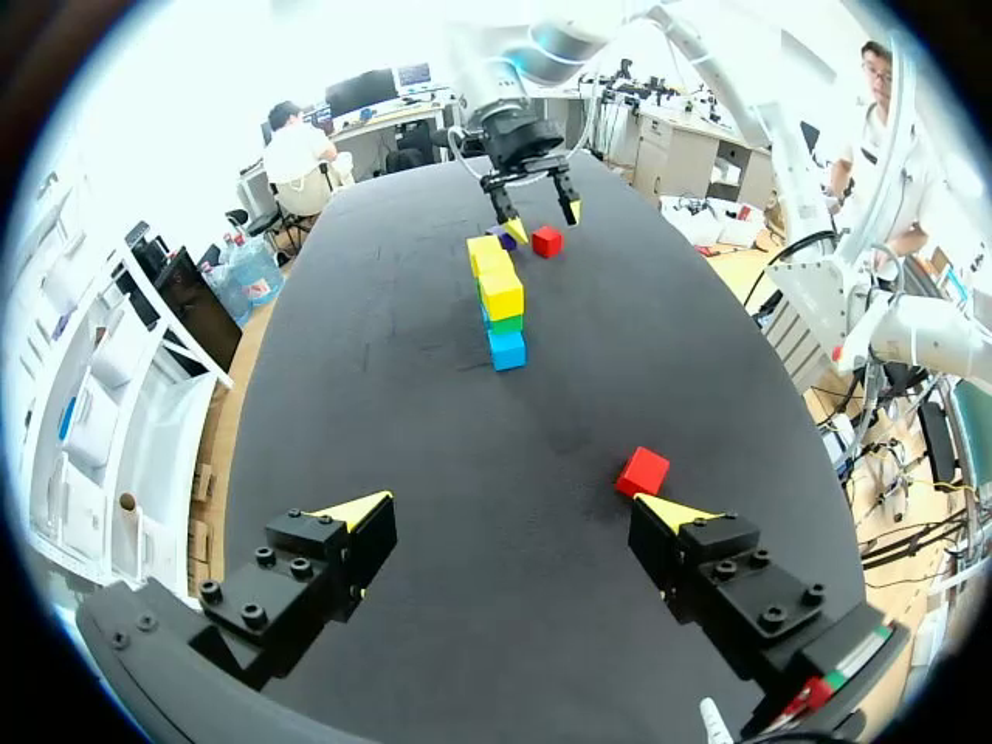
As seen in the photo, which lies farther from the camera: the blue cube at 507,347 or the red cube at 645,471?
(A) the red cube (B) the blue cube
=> B
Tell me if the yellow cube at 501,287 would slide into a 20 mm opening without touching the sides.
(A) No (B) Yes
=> A
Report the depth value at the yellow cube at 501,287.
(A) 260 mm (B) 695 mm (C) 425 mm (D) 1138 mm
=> A
